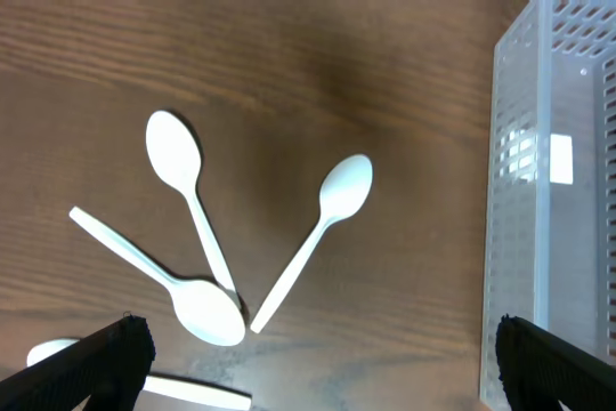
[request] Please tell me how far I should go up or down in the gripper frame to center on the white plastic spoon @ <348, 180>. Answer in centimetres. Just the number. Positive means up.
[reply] -4.7
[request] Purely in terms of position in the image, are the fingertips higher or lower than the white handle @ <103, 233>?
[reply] lower
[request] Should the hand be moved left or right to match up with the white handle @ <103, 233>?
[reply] left
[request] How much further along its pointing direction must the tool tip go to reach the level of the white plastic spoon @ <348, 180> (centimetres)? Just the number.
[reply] 22.0
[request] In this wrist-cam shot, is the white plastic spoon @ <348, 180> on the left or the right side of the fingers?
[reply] right
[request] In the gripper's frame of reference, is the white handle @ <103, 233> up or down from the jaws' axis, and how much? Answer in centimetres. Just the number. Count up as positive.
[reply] -7.5
